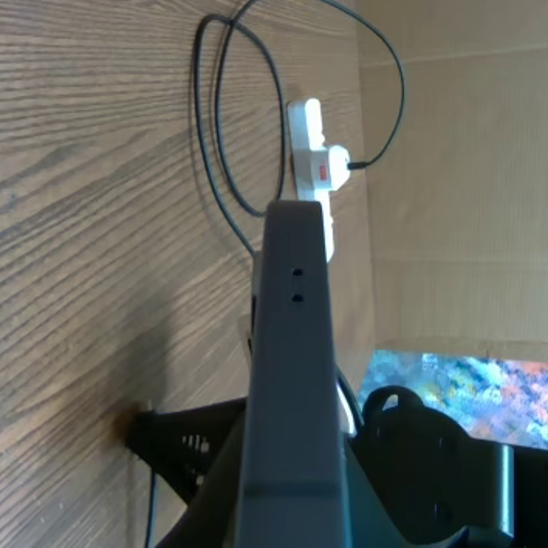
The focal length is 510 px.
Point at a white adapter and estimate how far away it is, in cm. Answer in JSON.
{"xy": [319, 160], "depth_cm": 59.0}
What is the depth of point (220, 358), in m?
0.45
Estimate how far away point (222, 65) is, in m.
0.43
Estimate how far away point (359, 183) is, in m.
0.95
